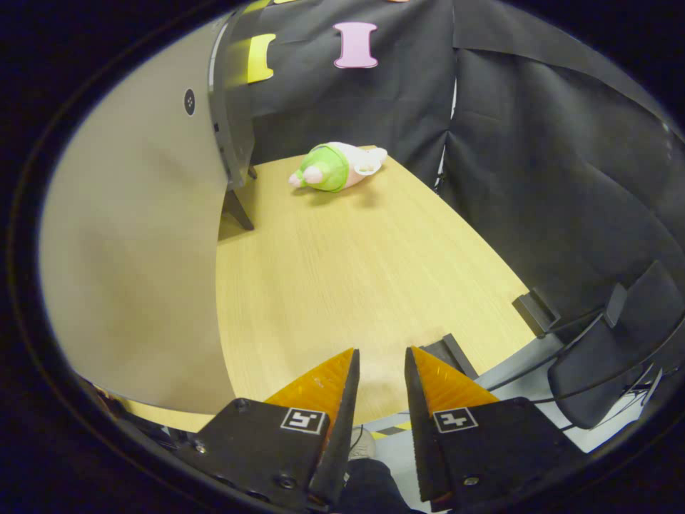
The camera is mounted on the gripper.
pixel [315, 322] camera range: 266 millimeters
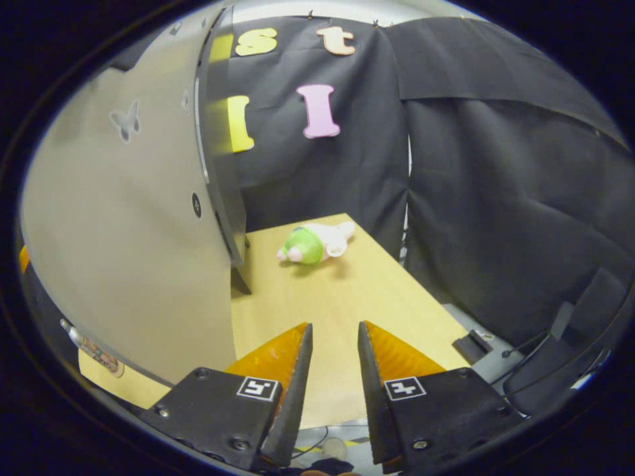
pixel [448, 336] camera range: 283 millimeters
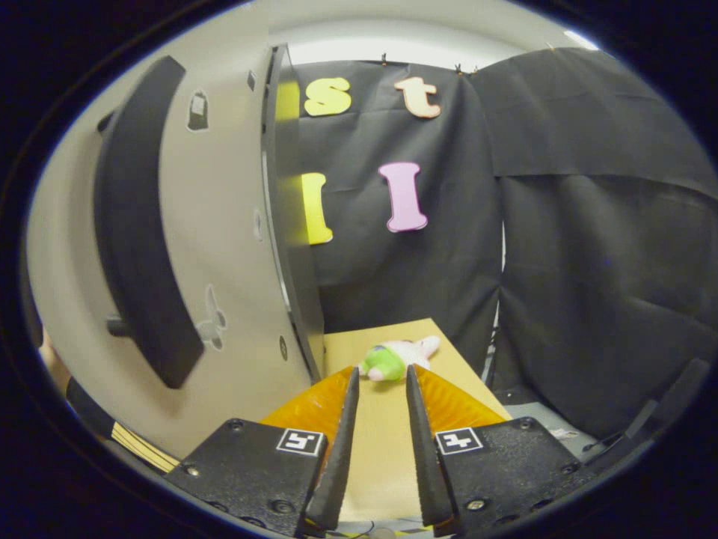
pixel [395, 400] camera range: 458 millimeters
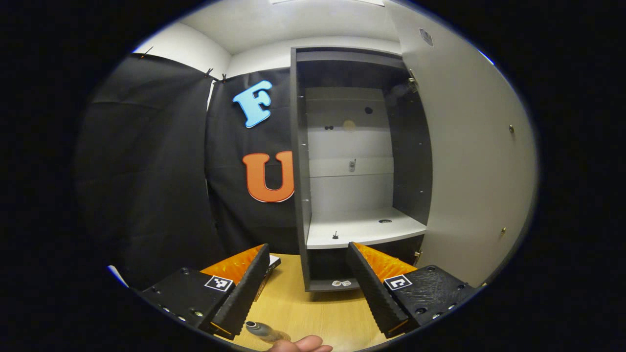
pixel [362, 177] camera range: 598 millimeters
